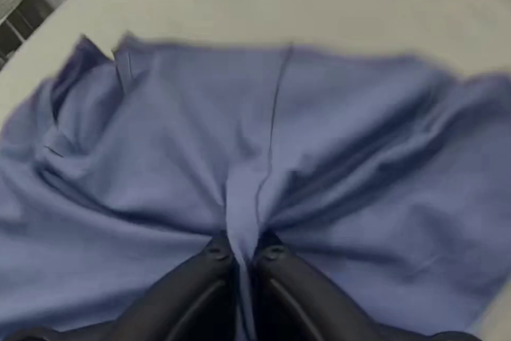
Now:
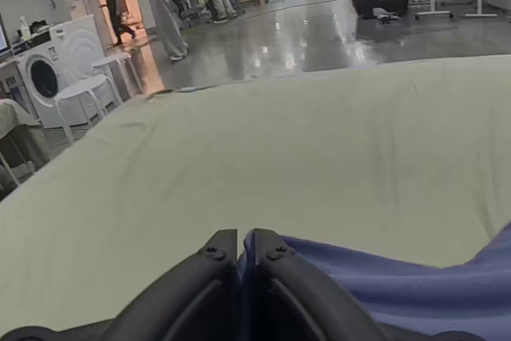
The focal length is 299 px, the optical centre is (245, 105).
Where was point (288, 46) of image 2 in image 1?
out of view
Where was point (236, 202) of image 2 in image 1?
out of view
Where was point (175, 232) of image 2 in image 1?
out of view
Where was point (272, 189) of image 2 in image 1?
out of view
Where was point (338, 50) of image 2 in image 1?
out of view
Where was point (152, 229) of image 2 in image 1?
out of view
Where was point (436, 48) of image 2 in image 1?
out of view
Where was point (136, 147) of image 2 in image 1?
out of view
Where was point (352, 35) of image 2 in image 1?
out of view
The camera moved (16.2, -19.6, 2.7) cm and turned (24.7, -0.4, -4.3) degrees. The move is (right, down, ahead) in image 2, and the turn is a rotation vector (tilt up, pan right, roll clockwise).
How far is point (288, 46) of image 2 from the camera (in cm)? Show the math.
In image 1: out of view, so can't triangulate
Estimated depth ≈ 318.3 cm
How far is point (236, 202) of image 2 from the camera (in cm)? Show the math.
In image 1: out of view, so can't triangulate
Estimated depth ≈ 40.5 cm
